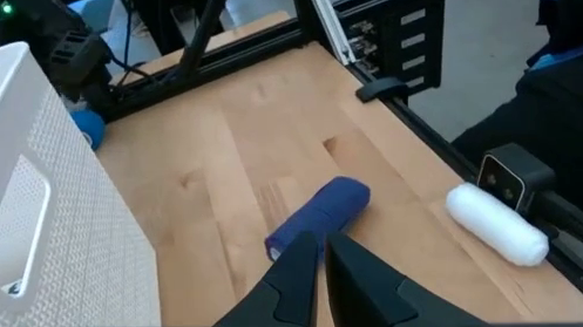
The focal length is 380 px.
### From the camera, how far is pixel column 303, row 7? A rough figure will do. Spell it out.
fifty-nine centimetres

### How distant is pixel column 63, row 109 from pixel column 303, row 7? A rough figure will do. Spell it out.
forty-two centimetres

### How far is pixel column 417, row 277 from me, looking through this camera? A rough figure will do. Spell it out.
thirty centimetres

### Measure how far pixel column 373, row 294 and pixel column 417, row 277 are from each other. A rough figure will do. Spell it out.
twenty-five centimetres

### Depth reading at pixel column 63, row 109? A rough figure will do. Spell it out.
twenty-seven centimetres

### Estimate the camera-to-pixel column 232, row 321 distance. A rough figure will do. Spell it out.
six centimetres

